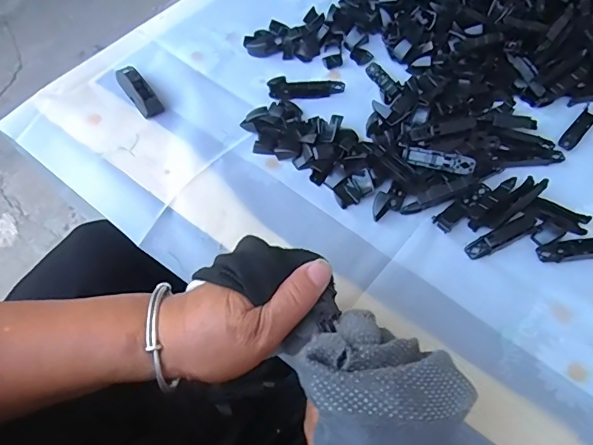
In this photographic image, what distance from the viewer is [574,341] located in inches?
13.11

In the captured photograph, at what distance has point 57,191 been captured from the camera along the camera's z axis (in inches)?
35.91

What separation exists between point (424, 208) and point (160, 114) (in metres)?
0.27

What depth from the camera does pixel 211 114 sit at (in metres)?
0.46

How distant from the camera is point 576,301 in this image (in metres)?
0.35

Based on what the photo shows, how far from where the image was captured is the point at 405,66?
48.9cm

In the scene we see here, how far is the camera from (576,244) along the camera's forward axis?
1.216 feet

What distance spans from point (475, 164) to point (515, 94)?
13.6 cm

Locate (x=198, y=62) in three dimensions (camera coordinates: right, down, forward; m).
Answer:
(-0.107, -0.176, 0.497)

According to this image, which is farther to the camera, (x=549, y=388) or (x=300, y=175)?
(x=300, y=175)

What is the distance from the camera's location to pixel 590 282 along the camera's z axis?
0.35 m

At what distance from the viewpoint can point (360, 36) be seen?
0.50 metres

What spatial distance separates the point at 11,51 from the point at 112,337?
1251 mm

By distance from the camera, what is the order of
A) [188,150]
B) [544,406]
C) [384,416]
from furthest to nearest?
[188,150], [544,406], [384,416]

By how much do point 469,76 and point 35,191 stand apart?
854 millimetres

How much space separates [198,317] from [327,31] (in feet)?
1.26

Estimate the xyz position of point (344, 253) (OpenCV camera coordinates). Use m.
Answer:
(0.040, 0.025, 0.376)

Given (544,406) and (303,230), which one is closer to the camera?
(544,406)

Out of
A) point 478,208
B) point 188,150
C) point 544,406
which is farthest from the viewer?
point 188,150

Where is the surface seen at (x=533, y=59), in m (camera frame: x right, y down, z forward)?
(0.239, -0.164, 0.458)

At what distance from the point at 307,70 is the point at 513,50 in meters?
0.21

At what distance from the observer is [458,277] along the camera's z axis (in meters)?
0.36
